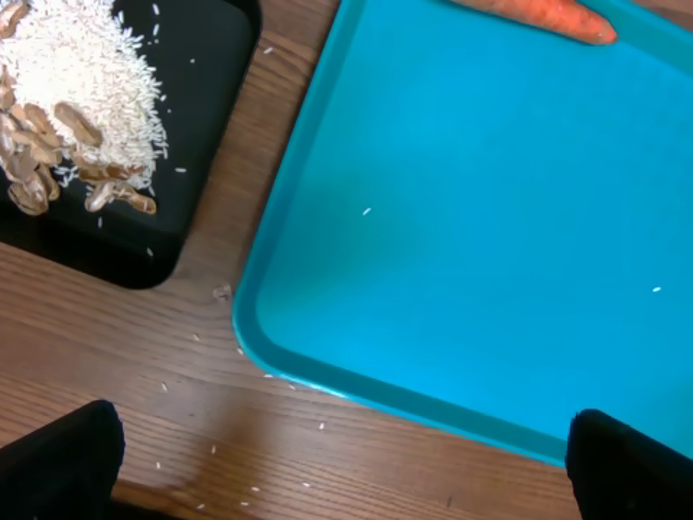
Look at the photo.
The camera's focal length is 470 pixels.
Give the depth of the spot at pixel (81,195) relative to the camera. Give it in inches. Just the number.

11.7

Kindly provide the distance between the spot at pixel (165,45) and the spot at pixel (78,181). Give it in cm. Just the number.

10.1

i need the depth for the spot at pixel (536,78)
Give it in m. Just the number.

0.296

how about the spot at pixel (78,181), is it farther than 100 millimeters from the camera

Yes

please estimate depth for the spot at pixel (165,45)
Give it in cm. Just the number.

27.8

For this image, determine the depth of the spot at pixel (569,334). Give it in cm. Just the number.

34.7

